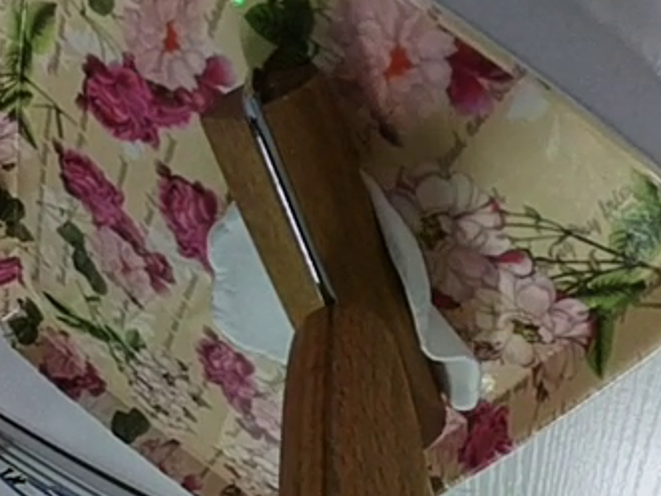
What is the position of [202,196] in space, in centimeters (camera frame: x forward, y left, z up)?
(18.8, 3.6, 1.4)

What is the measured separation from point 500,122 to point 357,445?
0.066 meters

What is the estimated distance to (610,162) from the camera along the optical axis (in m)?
0.122

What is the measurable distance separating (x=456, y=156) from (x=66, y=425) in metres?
0.363

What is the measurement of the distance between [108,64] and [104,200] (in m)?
0.054

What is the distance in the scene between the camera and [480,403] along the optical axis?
0.187 m

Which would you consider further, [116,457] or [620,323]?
[116,457]

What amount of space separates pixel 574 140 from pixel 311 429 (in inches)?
2.80

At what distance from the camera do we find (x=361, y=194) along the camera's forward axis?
0.465 ft

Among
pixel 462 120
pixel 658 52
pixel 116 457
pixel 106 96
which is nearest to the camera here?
pixel 658 52

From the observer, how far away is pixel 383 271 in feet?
0.471

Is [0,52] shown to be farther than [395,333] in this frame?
Yes

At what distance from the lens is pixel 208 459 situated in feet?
1.005

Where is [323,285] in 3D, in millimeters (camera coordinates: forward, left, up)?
(137, 1, -8)

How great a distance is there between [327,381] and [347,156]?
4.8cm

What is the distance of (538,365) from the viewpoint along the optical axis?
166 millimetres

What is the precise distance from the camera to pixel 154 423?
1.014 feet

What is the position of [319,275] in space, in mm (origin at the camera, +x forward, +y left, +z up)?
(137, 2, -6)

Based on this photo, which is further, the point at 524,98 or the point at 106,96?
the point at 106,96

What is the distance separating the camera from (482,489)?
8.70 inches

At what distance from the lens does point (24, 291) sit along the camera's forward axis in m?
0.290

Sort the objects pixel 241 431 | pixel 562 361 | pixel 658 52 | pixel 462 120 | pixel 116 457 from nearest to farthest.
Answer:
pixel 658 52
pixel 462 120
pixel 562 361
pixel 241 431
pixel 116 457

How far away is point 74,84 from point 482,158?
12.0cm
